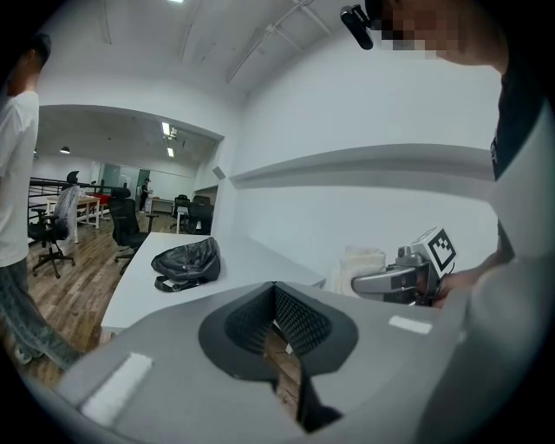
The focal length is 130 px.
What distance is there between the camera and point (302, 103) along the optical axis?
34.02 inches

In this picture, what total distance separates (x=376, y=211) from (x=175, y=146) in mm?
5851

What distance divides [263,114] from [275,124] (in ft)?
1.411

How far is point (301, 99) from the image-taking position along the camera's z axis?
877 mm

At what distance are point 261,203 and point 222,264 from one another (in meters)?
0.840

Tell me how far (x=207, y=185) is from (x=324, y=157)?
3.424m

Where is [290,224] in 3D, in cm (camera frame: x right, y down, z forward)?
(12.5, 3.5, 106.9)

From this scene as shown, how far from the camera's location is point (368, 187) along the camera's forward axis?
64.7cm

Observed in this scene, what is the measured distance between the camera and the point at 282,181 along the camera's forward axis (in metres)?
1.193

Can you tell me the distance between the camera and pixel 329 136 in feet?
2.198

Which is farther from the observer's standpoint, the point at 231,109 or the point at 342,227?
the point at 231,109

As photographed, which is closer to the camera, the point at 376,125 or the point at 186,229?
the point at 376,125

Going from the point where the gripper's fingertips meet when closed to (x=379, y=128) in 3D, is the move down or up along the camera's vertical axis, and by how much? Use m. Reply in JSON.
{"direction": "up", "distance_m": 0.495}

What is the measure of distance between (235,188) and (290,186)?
1.167 metres

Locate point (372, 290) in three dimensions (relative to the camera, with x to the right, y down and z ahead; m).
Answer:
(0.148, 0.106, 0.157)

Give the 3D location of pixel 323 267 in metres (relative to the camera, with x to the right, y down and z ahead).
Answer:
(0.320, 0.312, 0.800)

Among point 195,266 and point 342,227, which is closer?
point 195,266

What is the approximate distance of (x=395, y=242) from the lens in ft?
1.729

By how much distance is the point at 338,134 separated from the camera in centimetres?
62.2

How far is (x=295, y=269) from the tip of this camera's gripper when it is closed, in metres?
0.787

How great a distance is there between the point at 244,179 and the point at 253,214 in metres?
0.606

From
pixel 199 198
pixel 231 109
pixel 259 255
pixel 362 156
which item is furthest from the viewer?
pixel 199 198

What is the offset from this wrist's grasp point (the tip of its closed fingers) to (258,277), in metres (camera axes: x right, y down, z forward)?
(-0.091, 0.250, 0.537)

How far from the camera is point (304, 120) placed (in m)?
0.825

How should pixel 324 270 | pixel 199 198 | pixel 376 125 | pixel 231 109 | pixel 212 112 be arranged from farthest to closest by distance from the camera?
pixel 199 198
pixel 231 109
pixel 212 112
pixel 324 270
pixel 376 125

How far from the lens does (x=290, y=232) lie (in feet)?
3.443

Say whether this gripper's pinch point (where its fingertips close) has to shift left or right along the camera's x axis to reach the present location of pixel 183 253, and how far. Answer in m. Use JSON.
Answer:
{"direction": "left", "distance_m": 0.487}
